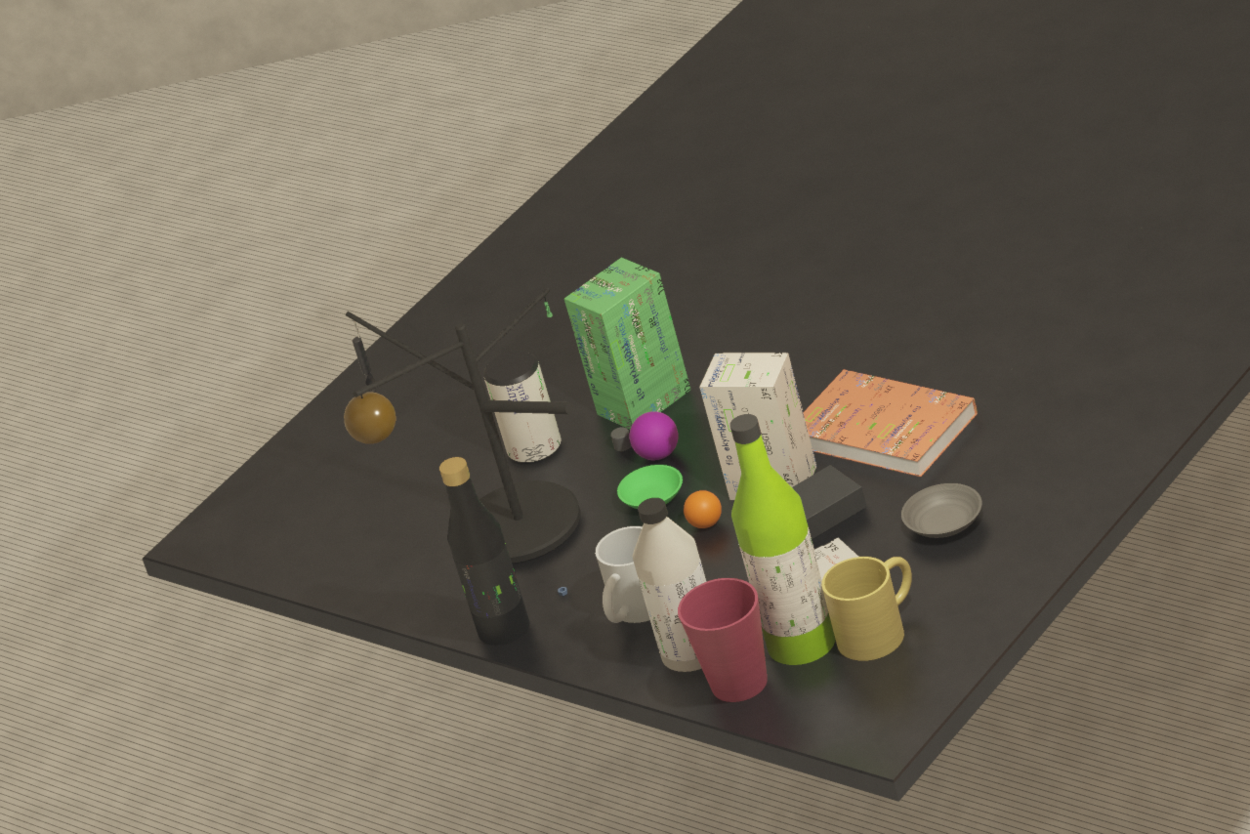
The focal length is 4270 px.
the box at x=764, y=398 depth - 4.77m
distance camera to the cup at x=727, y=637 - 4.52m
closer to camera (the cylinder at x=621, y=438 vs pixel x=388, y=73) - The cylinder at x=621, y=438
